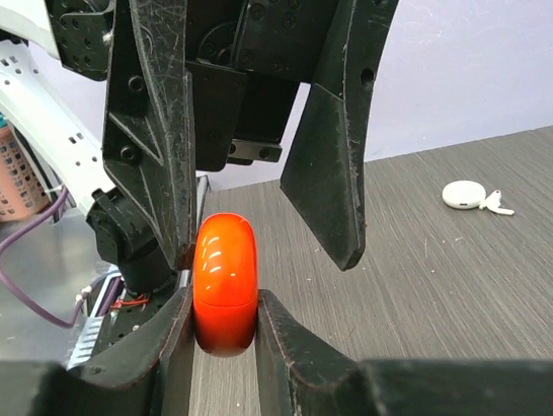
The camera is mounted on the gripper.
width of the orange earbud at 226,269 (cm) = 2.0
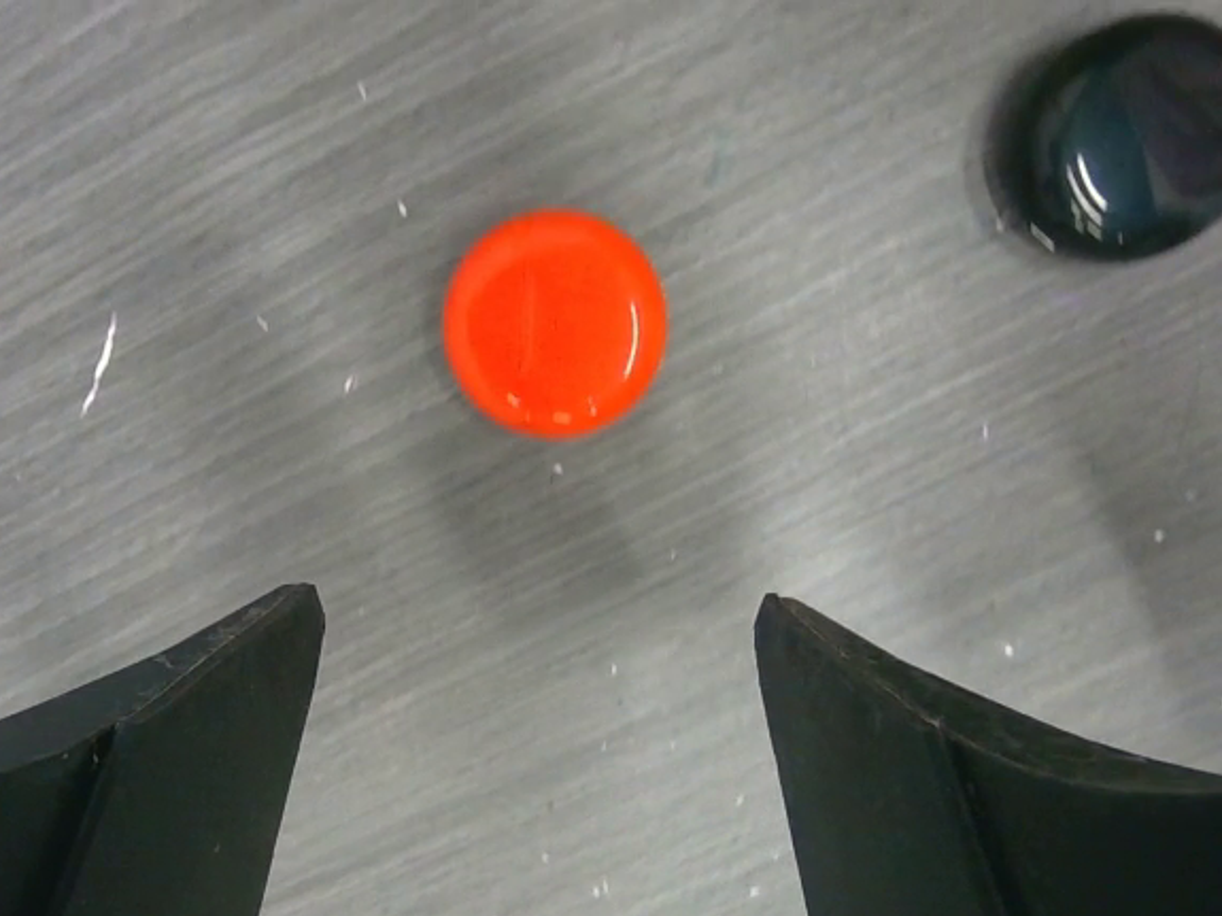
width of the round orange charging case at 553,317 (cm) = 4.7
